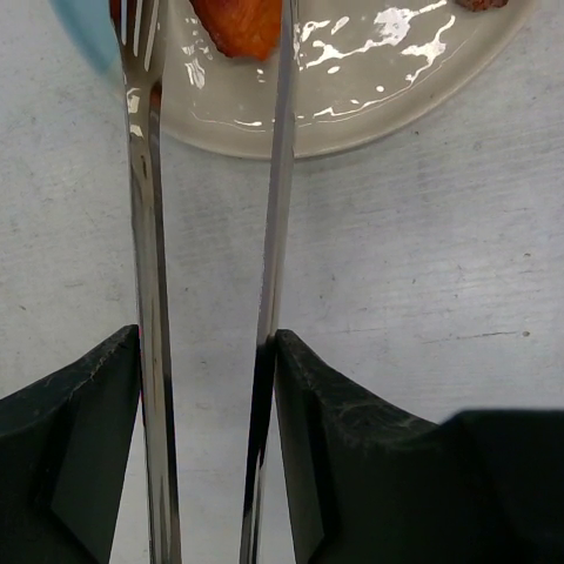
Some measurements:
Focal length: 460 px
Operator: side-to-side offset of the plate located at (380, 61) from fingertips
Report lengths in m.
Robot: 0.065 right
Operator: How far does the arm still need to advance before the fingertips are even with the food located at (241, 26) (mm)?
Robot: 102
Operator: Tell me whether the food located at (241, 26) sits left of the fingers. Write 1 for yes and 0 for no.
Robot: 0
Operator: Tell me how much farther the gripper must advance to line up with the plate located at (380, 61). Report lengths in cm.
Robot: 9.8
